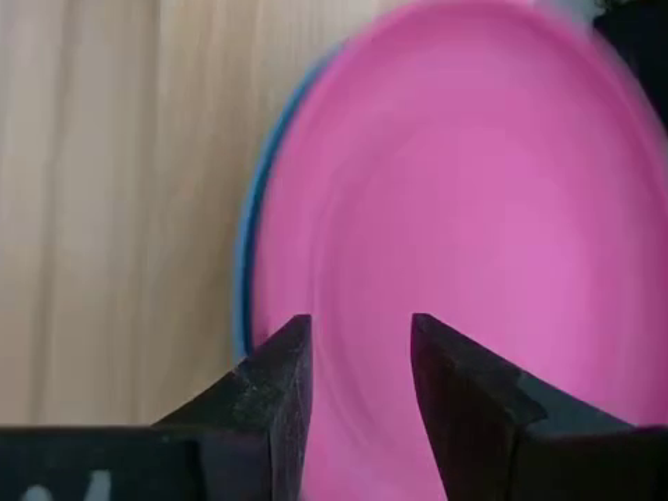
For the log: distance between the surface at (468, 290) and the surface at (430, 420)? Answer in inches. 4.5in
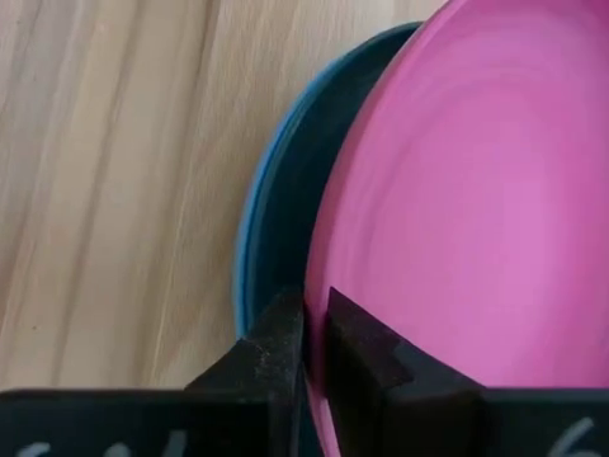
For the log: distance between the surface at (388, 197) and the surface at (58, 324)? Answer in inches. 5.5in
